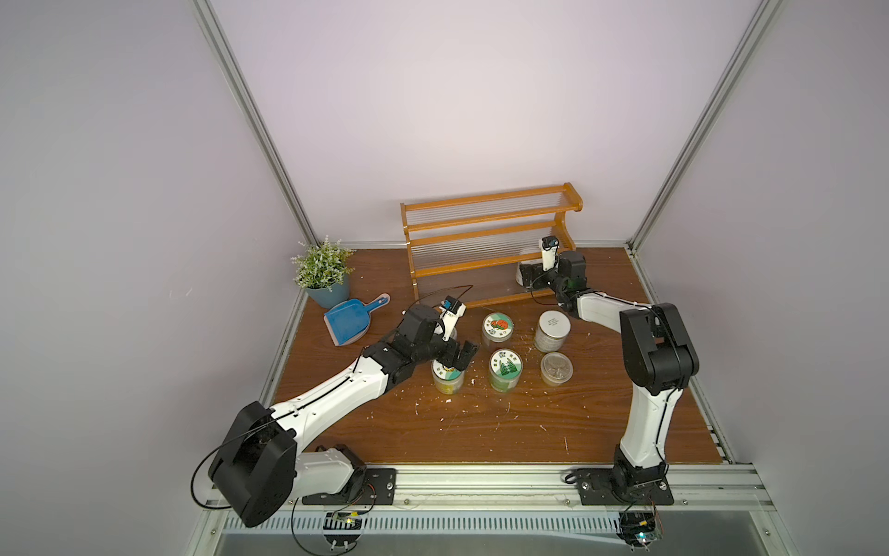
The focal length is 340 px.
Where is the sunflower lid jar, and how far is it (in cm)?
(447, 381), 82.4 cm
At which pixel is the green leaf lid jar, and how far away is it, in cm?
(505, 365), 84.6 cm
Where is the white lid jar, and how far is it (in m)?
(551, 334), 0.892 m
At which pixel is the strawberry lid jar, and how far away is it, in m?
(497, 326), 0.916 m
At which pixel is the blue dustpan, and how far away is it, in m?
(347, 320), 1.028 m
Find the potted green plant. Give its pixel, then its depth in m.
(324, 269), 0.972 m
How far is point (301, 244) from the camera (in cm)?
99.0
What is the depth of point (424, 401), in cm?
87.6
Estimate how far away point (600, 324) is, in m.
0.700
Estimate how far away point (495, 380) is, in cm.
84.4
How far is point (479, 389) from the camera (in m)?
0.895
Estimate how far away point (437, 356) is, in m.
0.717
